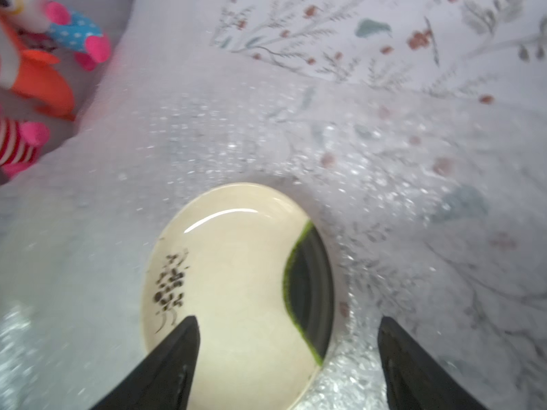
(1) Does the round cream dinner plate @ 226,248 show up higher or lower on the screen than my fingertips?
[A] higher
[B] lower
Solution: [A] higher
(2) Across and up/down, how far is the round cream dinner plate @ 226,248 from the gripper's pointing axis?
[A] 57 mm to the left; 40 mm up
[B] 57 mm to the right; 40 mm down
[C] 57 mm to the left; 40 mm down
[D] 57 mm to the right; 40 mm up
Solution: [C] 57 mm to the left; 40 mm down
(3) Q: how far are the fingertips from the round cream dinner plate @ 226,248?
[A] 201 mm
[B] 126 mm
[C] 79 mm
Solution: [B] 126 mm
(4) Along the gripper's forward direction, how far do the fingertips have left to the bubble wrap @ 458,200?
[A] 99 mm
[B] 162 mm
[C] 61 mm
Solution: [C] 61 mm
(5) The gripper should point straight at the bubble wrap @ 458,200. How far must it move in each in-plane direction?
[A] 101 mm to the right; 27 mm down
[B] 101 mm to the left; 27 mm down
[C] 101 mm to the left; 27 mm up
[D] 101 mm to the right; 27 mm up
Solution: [D] 101 mm to the right; 27 mm up
